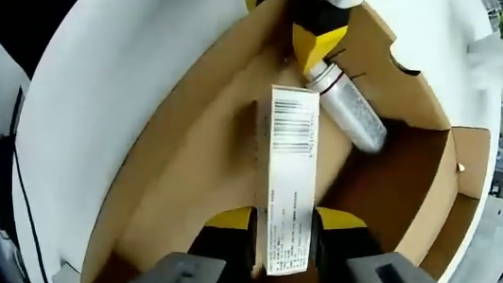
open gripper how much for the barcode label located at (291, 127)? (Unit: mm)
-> 24 millimeters
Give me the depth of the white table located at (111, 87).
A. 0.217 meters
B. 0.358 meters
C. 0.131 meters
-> C
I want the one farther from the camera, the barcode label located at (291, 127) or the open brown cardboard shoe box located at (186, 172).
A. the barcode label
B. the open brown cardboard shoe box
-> B
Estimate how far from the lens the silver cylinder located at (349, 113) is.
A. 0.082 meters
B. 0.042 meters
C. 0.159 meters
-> C
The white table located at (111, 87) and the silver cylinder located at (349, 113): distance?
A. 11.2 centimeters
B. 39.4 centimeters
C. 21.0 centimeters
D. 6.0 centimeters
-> C
